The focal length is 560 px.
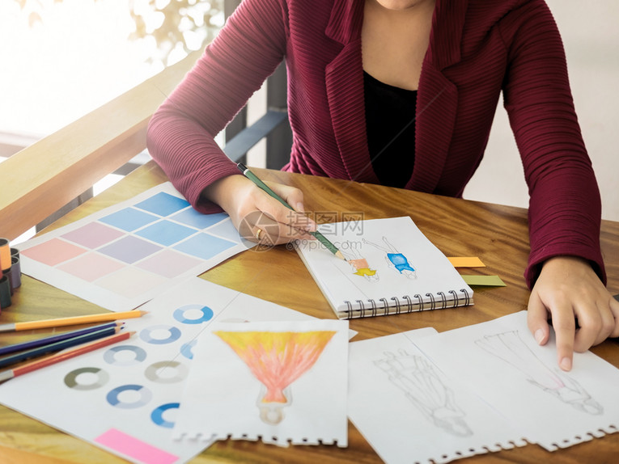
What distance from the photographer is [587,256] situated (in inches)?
31.1

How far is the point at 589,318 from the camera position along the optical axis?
2.28 feet

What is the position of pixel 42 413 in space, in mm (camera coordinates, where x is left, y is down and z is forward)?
(252, 172, 530)

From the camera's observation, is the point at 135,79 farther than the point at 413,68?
Yes

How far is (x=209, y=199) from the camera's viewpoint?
96 cm

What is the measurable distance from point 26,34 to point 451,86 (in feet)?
4.19

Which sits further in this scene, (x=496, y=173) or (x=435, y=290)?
(x=496, y=173)

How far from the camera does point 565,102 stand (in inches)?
39.8

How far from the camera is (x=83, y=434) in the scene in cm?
51

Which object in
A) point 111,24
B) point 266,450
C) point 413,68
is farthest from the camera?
point 111,24

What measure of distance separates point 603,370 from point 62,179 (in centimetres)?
83

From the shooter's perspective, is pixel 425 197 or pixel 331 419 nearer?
pixel 331 419

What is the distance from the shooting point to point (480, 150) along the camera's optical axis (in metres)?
1.23

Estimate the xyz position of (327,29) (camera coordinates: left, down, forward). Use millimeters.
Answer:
(-34, -390, 1087)

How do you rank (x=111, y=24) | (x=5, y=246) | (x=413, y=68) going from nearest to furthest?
(x=5, y=246), (x=413, y=68), (x=111, y=24)

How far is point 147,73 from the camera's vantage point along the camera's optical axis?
74.0 inches

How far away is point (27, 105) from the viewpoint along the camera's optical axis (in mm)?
1704

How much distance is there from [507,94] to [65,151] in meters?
0.84

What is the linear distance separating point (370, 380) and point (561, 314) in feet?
0.89

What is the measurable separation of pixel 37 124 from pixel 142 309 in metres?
1.29

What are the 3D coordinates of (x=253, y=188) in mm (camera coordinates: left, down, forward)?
(89, -69, 901)

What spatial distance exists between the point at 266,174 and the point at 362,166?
210 millimetres

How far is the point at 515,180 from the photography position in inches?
76.6
